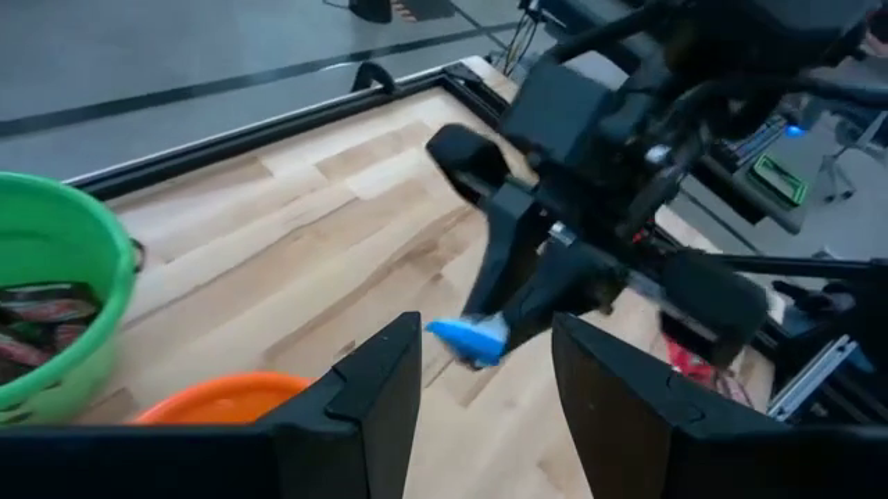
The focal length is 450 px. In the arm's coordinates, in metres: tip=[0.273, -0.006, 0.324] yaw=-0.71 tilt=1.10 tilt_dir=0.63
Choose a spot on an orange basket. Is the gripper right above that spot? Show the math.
Orange basket: at (229, 401)
Going straight down, the gripper lands: below the image
Gap right in the image ≈ -0.063 m
Gap up in the image ≈ 0.049 m
Image right, in the arm's axes = (cos(yaw), sin(yaw)) = (cos(-0.71), sin(-0.71)) = (0.758, -0.652)
Image up, in the arm's axes = (-sin(yaw), cos(yaw)) = (0.652, 0.758)
Move = gap right · image right + gap up · image up = -0.063 · (0.758, -0.652) + 0.049 · (0.652, 0.758) = (-0.016, 0.078) m
New position = tip + move = (0.273, -0.006) + (-0.016, 0.078) = (0.257, 0.072) m
Length of the move = √((-0.016)² + 0.078²) = 0.080 m
Lined up (within 0.02 m)? 0.080 ≥ 0.02, so no
